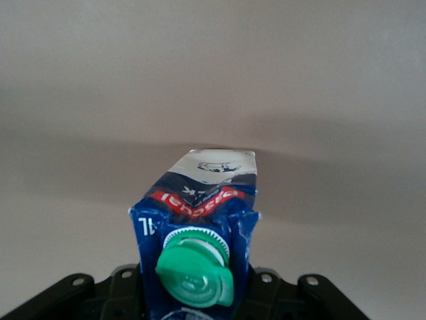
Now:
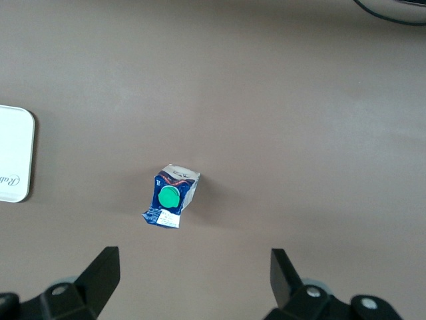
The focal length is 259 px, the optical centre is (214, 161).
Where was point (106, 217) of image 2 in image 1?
[90, 223]
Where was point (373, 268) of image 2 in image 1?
out of view
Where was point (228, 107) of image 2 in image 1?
[304, 20]
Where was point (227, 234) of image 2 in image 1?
[286, 245]
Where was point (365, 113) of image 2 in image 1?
out of view
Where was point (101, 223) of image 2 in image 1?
[83, 231]
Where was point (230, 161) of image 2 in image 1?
[300, 130]
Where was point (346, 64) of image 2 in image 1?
out of view
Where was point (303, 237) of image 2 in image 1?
[409, 248]
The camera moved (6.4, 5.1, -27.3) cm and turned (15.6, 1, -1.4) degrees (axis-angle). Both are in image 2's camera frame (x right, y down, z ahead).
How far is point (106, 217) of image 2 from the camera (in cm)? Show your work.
Same point in image 1: (90, 223)
Lens distortion: small
With the camera's turn undone = (90, 223) rotated by (-15.6, -1, 1.4) degrees = (68, 302)
Shift in y = 302 − 217 = 85 px
Pixels from centre = 302 − 161 = 141 px
Depth = (focal length × move down − pixels from centre × move ahead) ÷ shift = (259 × 5.1 − 141 × (-27.3)) ÷ 85 = (1320.9 − (-3849.3)) ÷ 85 = 5170.2 ÷ 85 = 60.8 cm
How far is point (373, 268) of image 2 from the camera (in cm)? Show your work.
Same point in image 1: out of view, so can't triangulate
Estimated depth ≈ 60.1 cm
